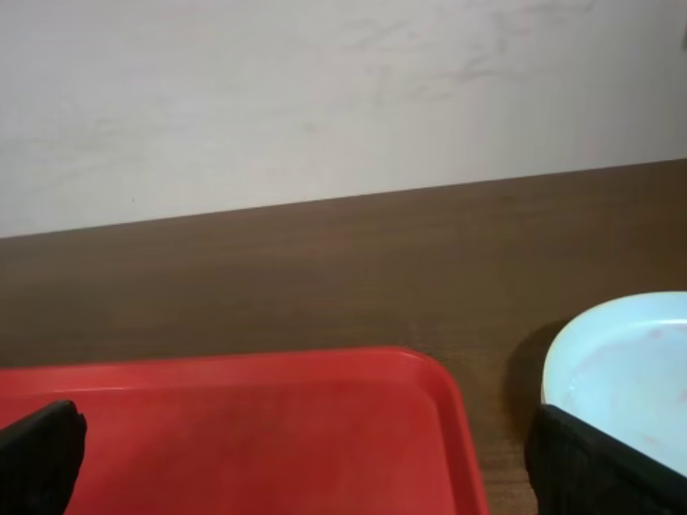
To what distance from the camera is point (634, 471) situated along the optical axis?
7.0 cm

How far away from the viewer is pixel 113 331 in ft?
1.404

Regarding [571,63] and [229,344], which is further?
[571,63]

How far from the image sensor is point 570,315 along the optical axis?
376 mm

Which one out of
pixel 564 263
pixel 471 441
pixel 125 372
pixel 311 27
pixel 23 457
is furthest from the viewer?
pixel 311 27

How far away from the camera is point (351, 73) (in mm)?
560

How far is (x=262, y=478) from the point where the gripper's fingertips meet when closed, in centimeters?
20.7

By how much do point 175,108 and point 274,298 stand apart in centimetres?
30.9

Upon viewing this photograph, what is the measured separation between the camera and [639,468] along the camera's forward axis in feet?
0.230

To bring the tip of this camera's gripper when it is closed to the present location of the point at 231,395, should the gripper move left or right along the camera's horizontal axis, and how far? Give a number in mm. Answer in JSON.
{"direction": "left", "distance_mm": 74}

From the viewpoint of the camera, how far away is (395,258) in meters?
0.483

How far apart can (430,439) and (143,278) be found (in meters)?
0.370

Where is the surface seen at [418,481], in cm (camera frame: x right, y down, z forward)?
(4.2, 12.5, 26.3)

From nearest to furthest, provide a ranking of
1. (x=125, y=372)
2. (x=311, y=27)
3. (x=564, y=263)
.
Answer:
1. (x=125, y=372)
2. (x=564, y=263)
3. (x=311, y=27)

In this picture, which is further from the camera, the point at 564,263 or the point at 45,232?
the point at 45,232

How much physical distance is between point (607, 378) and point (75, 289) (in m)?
0.517

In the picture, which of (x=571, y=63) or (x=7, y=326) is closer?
(x=7, y=326)

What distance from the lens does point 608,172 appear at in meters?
0.596

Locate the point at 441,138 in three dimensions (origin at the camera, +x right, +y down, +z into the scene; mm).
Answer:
(122, -151, 596)

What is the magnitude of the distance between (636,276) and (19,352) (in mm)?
558

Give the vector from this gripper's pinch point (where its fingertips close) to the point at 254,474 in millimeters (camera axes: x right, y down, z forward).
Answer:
(-45, 96, 181)

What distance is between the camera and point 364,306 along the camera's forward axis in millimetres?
418

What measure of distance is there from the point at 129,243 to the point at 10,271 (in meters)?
0.157

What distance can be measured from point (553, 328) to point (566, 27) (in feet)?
1.165

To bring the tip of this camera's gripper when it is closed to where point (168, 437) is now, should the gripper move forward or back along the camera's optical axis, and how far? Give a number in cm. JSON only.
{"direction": "forward", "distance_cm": 21.2}

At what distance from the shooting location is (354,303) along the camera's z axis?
421 millimetres

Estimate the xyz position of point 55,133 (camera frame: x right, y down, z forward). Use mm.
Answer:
(-396, -170, 601)
